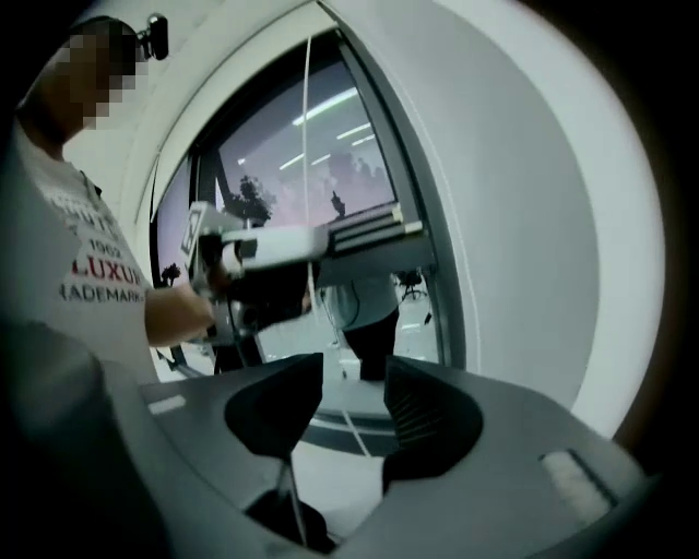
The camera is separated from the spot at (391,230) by 314 mm.
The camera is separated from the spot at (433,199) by 255 mm.
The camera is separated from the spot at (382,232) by 320 mm.
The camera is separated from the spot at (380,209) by 326 mm.
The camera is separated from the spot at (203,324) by 157 mm.
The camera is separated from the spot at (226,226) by 148 mm.
